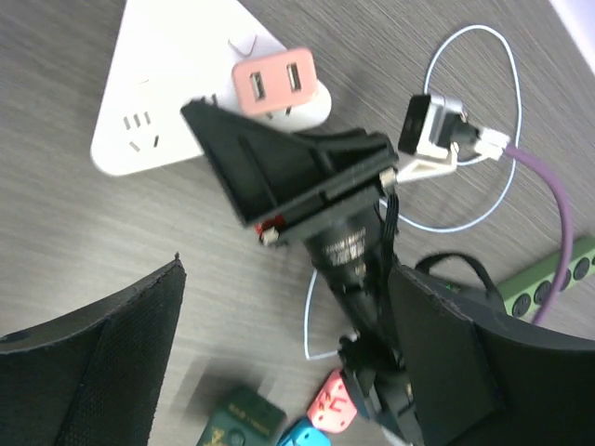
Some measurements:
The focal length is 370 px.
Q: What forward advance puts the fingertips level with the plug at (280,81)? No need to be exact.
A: approximately 82mm
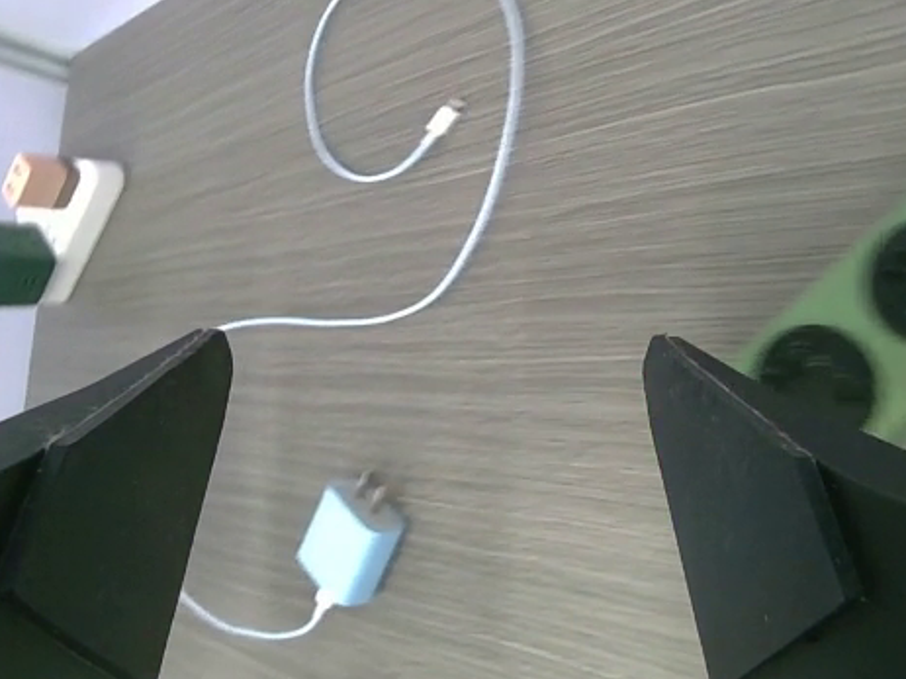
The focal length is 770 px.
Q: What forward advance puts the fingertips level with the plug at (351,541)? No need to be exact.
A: approximately 46mm
